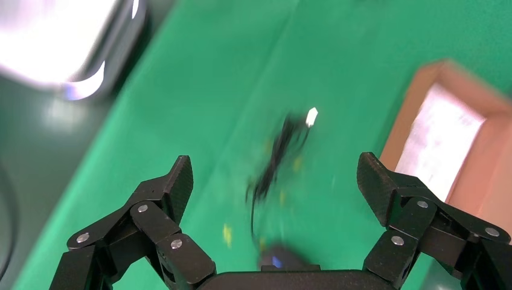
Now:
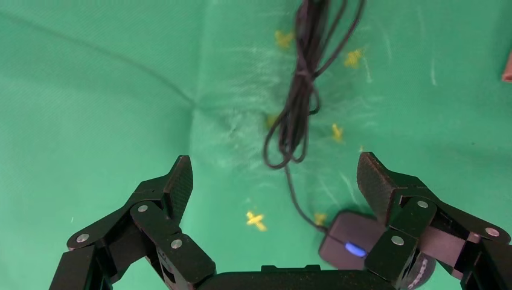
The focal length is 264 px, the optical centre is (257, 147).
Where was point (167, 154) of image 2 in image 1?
[194, 186]
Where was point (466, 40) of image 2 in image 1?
[352, 171]
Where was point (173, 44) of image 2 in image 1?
[217, 135]
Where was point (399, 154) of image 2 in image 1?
[312, 220]
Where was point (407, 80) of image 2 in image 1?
[322, 182]
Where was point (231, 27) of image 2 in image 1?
[245, 135]
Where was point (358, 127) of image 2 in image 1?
[294, 200]
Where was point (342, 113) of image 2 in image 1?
[287, 190]
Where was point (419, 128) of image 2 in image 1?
[325, 209]
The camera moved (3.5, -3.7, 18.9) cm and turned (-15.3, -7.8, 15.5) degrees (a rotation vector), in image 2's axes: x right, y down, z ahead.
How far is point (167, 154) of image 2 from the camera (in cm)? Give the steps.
Match in image 1: (194, 186)
Lens distortion: small
With the camera's turn undone = (194, 186) rotated by (15.3, 7.8, -15.5) degrees = (234, 126)
Disparity in x = 234 − 167 = 67 px
Pixels from centre = 234 − 257 = -23 px
Depth = (focal length × move right − pixels from centre × move ahead) ÷ disparity = (264 × 3.5 − (-23) × 18.9) ÷ 67 = (924 − (-434.7)) ÷ 67 = 1358.7 ÷ 67 = 20.3 cm
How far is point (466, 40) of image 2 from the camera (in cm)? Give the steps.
Match in image 1: (352, 171)
Lens distortion: small
With the camera's turn undone = (352, 171) rotated by (15.3, 7.8, -15.5) degrees = (391, 66)
Disparity in x = 391 − 466 = -75 px
Pixels from centre = 391 − 257 = 134 px
Depth = (focal length × move right − pixels from centre × move ahead) ÷ disparity = (264 × 3.5 − 134 × 18.9) ÷ (-75) = (924 − 2532.6) ÷ (-75) = -1608.6 ÷ (-75) = 21.4 cm
